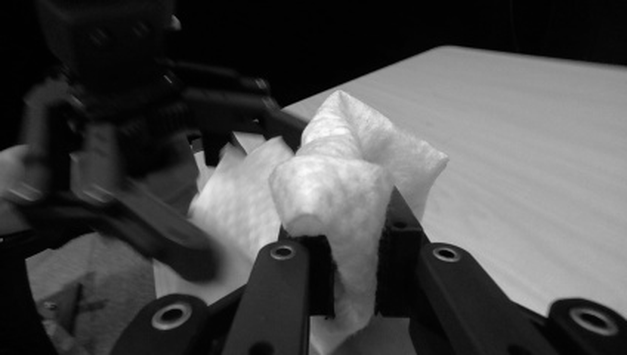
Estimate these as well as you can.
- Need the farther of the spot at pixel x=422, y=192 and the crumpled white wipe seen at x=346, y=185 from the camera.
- the spot at pixel x=422, y=192
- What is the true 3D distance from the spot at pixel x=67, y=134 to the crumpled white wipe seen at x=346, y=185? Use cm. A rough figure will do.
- approx. 13 centimeters
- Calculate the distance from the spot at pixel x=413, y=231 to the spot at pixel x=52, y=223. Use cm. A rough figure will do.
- approx. 12 centimeters
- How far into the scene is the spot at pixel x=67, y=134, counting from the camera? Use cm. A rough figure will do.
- approx. 14 centimeters
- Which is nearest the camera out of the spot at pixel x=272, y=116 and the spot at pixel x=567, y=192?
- the spot at pixel x=272, y=116
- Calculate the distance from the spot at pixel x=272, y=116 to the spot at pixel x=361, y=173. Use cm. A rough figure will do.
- approx. 10 centimeters
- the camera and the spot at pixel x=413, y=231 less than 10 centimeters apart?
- yes
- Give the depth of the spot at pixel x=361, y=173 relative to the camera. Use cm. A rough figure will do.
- approx. 8 centimeters
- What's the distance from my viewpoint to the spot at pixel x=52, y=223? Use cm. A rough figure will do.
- approx. 11 centimeters
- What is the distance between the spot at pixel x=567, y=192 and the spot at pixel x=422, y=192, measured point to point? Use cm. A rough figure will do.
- approx. 23 centimeters
